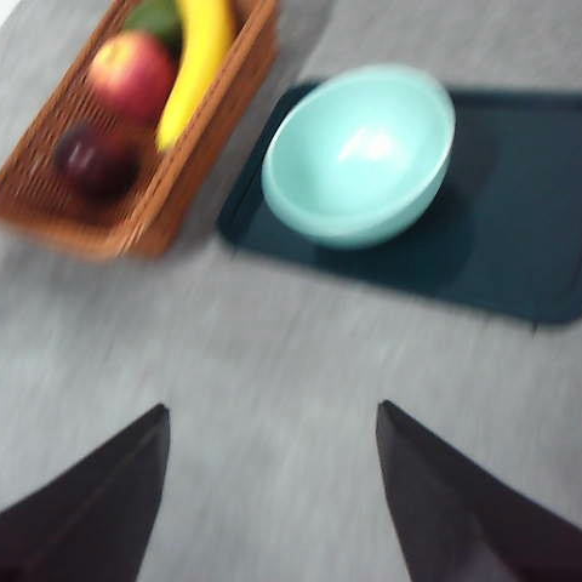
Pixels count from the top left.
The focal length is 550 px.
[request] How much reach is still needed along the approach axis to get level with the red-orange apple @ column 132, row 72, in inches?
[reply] 15.9 in
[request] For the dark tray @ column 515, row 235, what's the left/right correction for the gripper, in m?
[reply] 0.150 m to the right
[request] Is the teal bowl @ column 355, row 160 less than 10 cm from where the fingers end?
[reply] No
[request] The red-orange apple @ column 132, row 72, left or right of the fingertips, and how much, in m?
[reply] 0.119 m to the left
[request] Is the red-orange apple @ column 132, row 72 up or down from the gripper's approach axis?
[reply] Up
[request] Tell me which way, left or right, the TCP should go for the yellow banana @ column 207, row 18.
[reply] Left
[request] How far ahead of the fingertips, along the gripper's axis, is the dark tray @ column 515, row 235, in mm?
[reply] 220 mm
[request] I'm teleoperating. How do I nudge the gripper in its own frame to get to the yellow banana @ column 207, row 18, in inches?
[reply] 2.1 in to the left, then 4.7 in up, then 16.8 in forward
